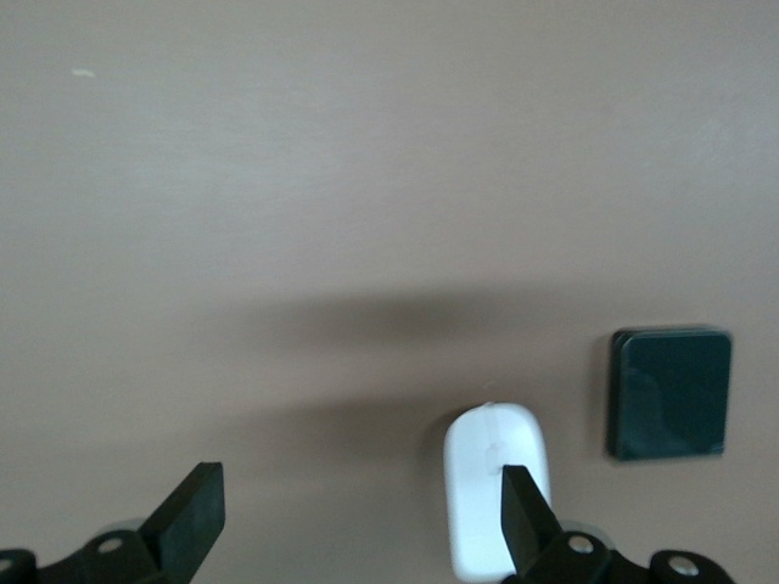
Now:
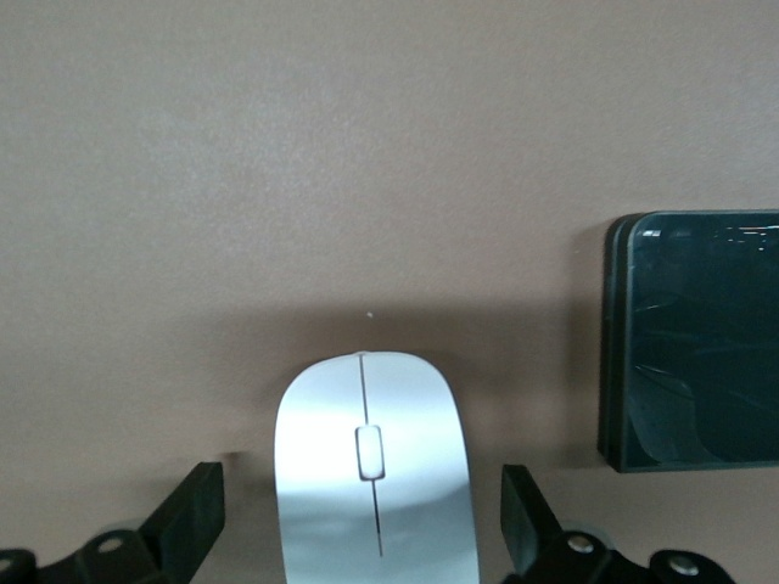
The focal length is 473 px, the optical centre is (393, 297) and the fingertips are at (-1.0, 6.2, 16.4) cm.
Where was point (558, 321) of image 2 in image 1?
[585, 381]
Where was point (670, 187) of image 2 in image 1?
[648, 313]
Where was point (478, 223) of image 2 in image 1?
[539, 335]
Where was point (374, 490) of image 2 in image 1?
[494, 480]
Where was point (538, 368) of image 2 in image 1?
[574, 405]
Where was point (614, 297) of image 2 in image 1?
[615, 372]
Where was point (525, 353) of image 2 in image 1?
[568, 398]
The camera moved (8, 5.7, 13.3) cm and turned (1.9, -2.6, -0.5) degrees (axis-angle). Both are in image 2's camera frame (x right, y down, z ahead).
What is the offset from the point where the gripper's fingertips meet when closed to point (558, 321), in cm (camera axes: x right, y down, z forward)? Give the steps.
Match in image 1: (585, 381)
Lens distortion: small
With the camera's turn undone = (585, 381) rotated by (-1.9, 2.6, 0.5) degrees = (611, 401)
Disparity in y = 401 - 321 = 80 px
Pixels from centre = 401 - 297 = 104 px
Depth = (focal length · move down - pixels from centre · move ahead) / disparity = (473 · 5.7 - 104 · 13.3) / 80 = (2696.1 - 1383.2) / 80 = 1312.9 / 80 = 16.4 cm
Right of the camera = (x - centre x) · depth / focal length = (558 - 393) · 16.4 / 473 = 5.7 cm
Down from the camera = (y - centre y) · depth / focal length = (321 - 297) · 16.4 / 473 = 0.8 cm
Offset = (right, down, depth) - fingertips = (5.7, 0.8, 16.4) - (-1.0, 6.2, 16.4) = (6.7, -5.4, 0.0) cm
If I closed now, would that point be between the fingertips? no
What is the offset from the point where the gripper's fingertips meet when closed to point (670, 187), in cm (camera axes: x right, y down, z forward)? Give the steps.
Match in image 1: (648, 313)
Lens distortion: small
With the camera's turn undone = (648, 313) rotated by (-1.9, 2.6, 0.5) degrees = (677, 332)
Disparity in y = 332 - 187 = 145 px
Pixels from centre = 332 - 297 = 35 px
Depth = (focal length · move down - pixels from centre · move ahead) / disparity = (473 · 5.7 - 35 · 13.3) / 145 = (2696.1 - 465.5) / 145 = 2230.6 / 145 = 15.4 cm
Right of the camera = (x - centre x) · depth / focal length = (670 - 393) · 15.4 / 473 = 9.0 cm
Down from the camera = (y - centre y) · depth / focal length = (187 - 297) · 15.4 / 473 = -3.6 cm
Offset = (right, down, depth) - fingertips = (9.0, -3.6, 15.4) - (-1.0, 6.2, 16.4) = (10.0, -9.8, -1.0) cm
If I closed now, would that point be between the fingertips? no
